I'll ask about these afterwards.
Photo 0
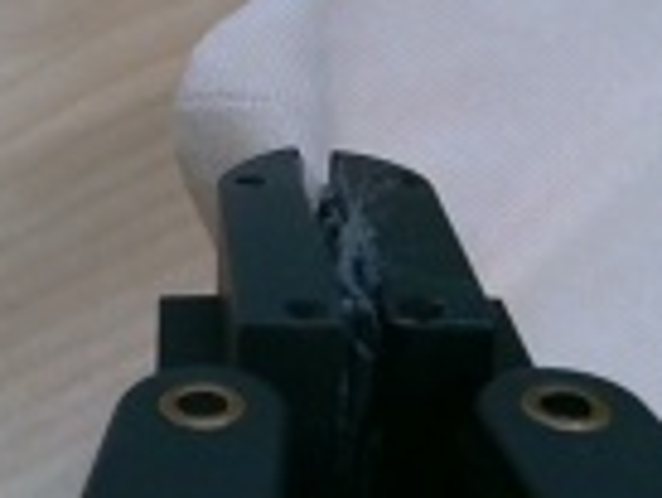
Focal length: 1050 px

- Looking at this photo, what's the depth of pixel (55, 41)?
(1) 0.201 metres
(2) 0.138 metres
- 1
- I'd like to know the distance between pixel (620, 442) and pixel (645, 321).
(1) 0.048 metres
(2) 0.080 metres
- 1
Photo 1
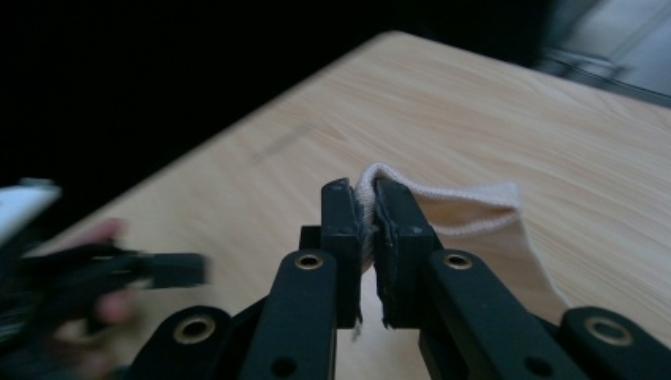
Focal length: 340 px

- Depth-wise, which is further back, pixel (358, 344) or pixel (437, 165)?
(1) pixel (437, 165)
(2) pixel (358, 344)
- 1
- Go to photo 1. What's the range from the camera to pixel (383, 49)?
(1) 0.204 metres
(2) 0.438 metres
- 2
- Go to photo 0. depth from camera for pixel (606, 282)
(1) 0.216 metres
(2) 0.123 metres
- 2
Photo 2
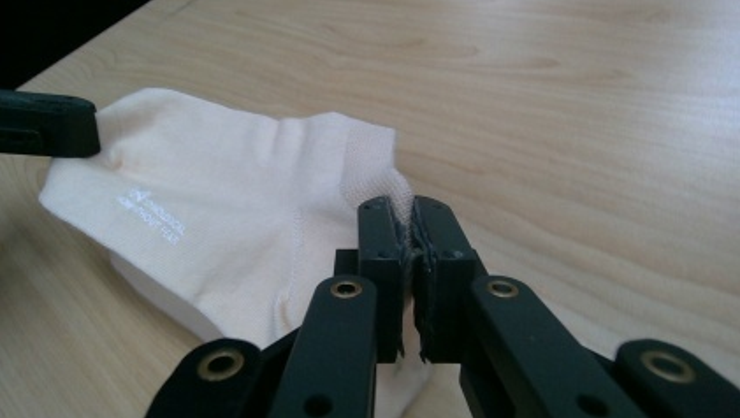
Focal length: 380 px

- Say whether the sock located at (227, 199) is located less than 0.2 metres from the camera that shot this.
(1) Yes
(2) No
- 1
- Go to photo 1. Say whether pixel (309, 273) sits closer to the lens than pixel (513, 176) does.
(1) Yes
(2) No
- 1
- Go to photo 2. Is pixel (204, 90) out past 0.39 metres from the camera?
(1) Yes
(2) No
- 2
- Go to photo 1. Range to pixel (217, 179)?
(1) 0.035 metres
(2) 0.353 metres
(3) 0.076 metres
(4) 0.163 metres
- 2
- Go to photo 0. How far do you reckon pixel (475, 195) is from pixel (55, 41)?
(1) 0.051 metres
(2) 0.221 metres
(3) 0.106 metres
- 3
